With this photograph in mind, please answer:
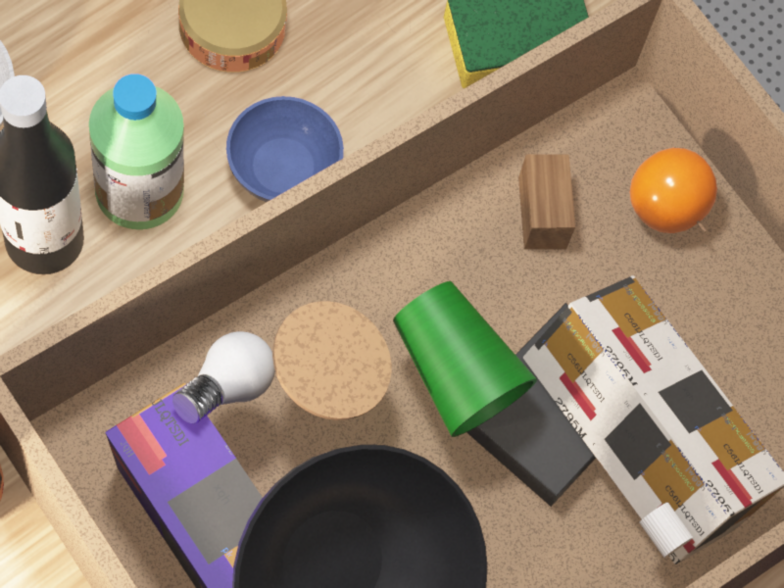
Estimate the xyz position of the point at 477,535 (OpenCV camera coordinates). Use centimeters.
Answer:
(5.7, 16.1, 141.2)

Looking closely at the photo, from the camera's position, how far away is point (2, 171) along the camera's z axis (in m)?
1.459

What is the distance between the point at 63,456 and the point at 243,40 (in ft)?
1.164

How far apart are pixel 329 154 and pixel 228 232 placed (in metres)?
0.174

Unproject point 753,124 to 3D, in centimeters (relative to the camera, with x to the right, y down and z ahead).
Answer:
(27.1, -12.7, 158.9)

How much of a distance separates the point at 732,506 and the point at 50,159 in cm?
52.8

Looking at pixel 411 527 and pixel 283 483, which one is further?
pixel 411 527

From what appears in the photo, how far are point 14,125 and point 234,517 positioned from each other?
0.302m

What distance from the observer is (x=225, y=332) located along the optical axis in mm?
1587

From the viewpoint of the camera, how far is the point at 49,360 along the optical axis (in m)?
1.467

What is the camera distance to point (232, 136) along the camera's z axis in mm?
1620

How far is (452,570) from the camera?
56.54 inches

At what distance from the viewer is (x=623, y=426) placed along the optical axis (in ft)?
4.958

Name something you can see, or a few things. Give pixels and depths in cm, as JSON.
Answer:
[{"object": "bottle", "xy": [137, 153], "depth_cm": 150.9}, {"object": "box", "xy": [186, 487], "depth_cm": 144.3}]

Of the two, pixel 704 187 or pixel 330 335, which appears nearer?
pixel 330 335

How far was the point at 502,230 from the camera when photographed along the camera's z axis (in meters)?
1.639

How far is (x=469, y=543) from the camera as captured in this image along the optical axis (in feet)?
4.668

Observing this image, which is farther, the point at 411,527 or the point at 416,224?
the point at 416,224
